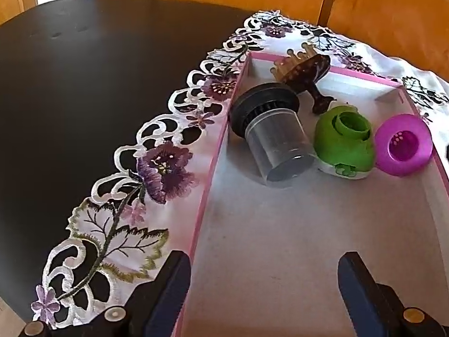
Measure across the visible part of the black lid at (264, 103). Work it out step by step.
True size ≈ 5.4 cm
Opposite edges: (229, 121), (292, 91)
Size in pixels = √((292 − 229)² + (121 − 91)²) = 70 px
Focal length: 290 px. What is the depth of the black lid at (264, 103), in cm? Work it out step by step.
Depth = focal length × true size / size in pixels = 290 × 5.4 / 70 = 22.4 cm
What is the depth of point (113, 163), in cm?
22.2
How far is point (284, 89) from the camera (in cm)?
21.7
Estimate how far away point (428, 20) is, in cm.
42.8
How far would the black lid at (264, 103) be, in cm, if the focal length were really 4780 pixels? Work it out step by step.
Depth = focal length × true size / size in pixels = 4780 × 5.4 / 70 = 368.7 cm
